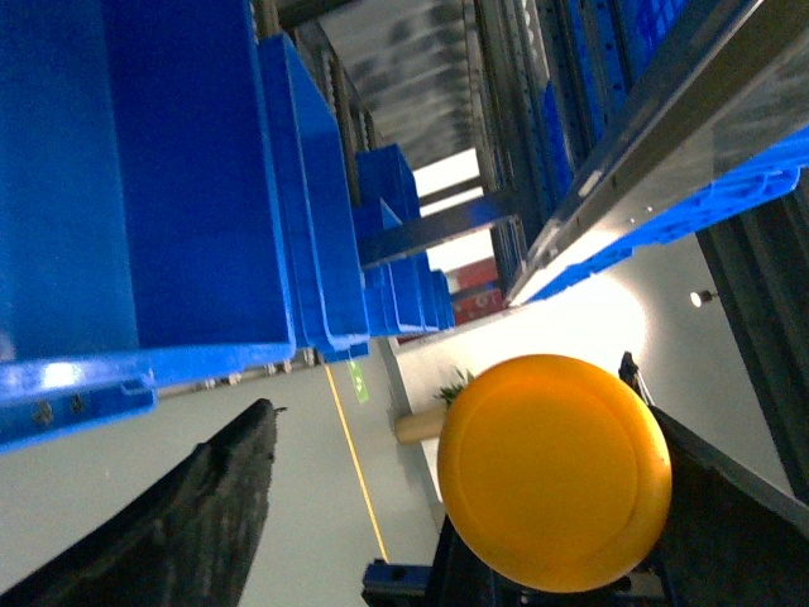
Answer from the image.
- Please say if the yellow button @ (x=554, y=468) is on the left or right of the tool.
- Right.
